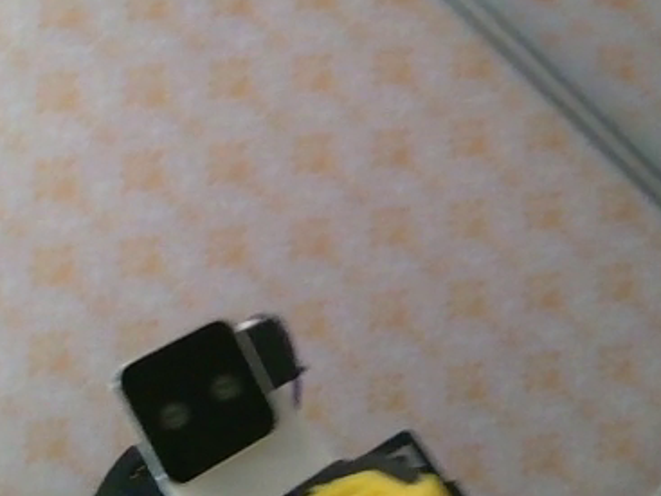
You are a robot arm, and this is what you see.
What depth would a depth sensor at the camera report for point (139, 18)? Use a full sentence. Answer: The estimated depth of point (139, 18) from the camera is 0.797 m.
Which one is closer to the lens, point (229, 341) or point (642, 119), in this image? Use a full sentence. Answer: Of point (229, 341) and point (642, 119), the camera is closer to point (229, 341).
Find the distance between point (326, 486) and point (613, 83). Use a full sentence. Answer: The Euclidean distance from point (326, 486) to point (613, 83) measures 0.733 m.
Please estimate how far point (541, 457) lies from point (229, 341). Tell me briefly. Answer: Straight-line distance, point (541, 457) to point (229, 341): 0.694 m.
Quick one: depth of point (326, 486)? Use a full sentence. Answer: Relative to the camera, point (326, 486) sits at a depth of 0.195 m.
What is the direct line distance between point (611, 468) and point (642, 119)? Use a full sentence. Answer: The distance of point (611, 468) from point (642, 119) is about 0.404 m.
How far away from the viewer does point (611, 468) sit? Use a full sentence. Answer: Point (611, 468) sits 0.827 m from the camera.
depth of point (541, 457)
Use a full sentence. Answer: Point (541, 457) sits 0.815 m from the camera.
